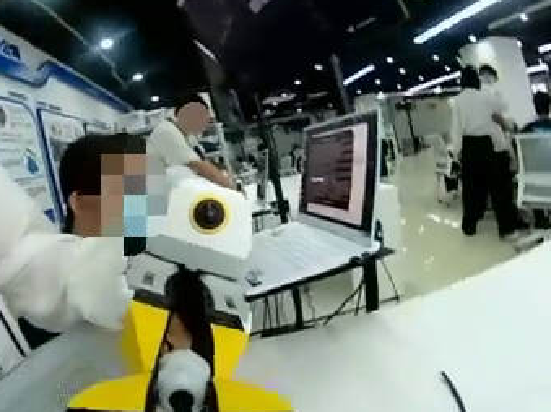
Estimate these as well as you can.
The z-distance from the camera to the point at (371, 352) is 53.8 centimetres.
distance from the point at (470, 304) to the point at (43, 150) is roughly 270.6 centimetres
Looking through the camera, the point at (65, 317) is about 30.2 centimetres away.
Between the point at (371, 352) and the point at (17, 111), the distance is 260.1 centimetres.
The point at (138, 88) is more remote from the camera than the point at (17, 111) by 244.2 centimetres.
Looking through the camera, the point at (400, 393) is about 41.9 centimetres away.
